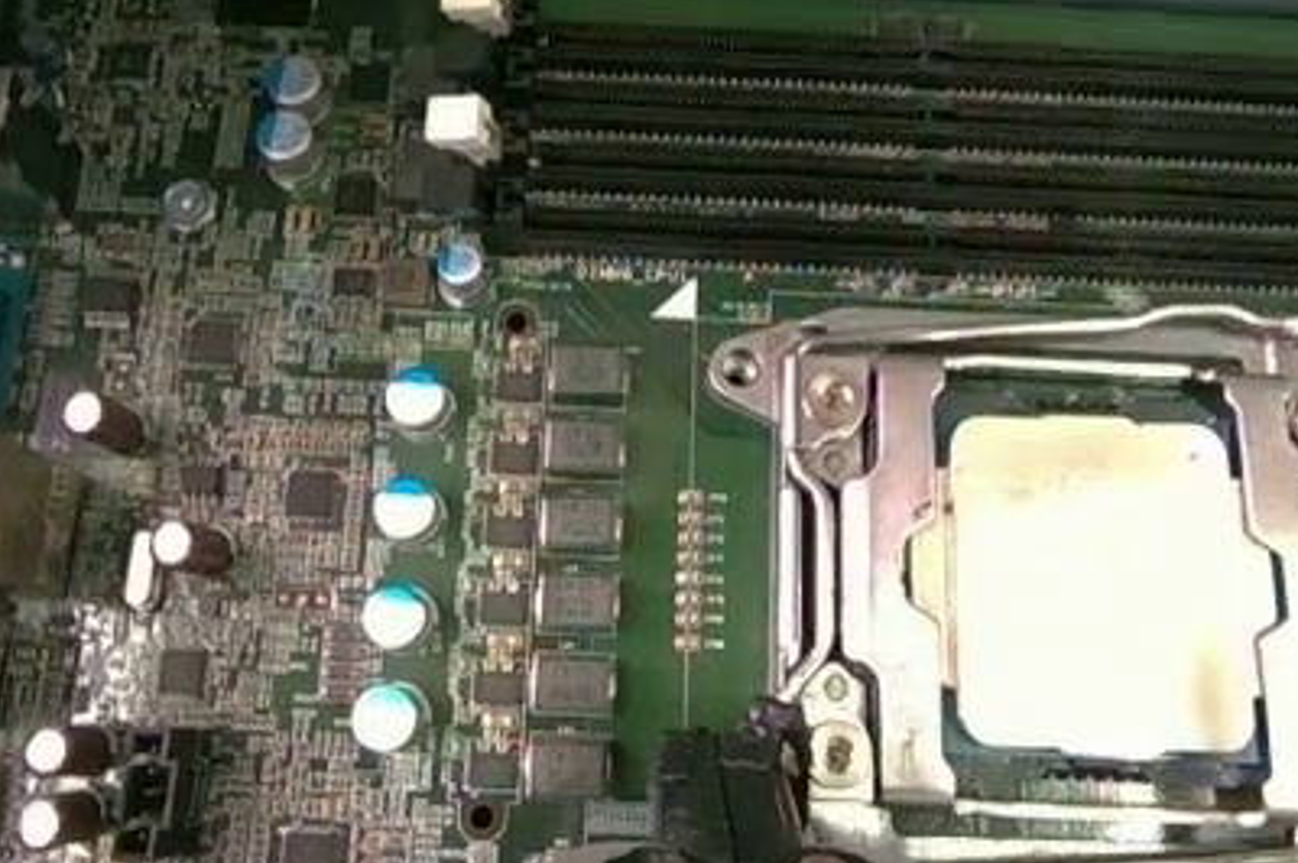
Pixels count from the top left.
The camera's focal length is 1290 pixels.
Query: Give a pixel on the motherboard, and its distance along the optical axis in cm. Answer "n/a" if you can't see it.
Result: (261, 556), 18cm
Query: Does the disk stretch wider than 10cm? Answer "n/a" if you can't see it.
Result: n/a
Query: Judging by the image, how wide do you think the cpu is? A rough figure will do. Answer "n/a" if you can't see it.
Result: roughly 5cm
